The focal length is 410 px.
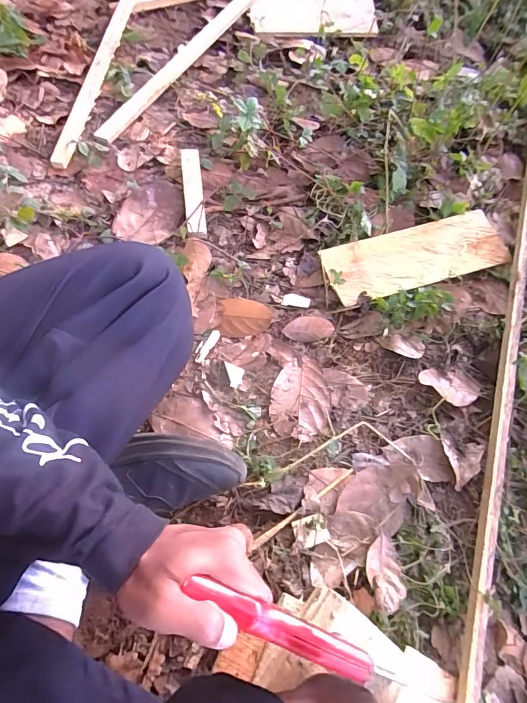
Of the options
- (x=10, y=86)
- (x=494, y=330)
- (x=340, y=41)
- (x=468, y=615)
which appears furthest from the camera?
(x=340, y=41)

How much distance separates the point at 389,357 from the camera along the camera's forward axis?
1.998 ft

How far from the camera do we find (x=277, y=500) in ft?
1.629

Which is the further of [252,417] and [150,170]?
[150,170]

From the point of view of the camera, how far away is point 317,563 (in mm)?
464

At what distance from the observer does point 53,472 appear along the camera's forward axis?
29.2cm

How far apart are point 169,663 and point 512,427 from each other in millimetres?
503

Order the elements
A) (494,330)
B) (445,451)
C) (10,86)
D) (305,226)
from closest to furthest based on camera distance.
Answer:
(445,451) < (494,330) < (305,226) < (10,86)

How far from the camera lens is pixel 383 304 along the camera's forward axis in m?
0.614

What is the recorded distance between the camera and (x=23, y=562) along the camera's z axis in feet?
1.087

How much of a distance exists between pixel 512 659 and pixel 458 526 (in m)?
0.135

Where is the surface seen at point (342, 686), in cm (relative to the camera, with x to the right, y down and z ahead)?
(6.2, 26.3, 32.1)

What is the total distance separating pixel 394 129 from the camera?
2.360 feet

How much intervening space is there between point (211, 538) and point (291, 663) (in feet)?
0.544

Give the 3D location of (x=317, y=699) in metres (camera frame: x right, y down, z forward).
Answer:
(0.040, 0.259, 0.304)

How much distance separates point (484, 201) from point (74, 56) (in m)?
0.872

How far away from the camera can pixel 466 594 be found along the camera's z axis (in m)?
0.463

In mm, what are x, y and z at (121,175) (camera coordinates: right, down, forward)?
(-259, -322, 746)

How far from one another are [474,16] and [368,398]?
1.121 meters

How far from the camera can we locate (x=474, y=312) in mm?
646

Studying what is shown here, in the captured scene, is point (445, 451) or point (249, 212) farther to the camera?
point (249, 212)

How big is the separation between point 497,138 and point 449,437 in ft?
2.093
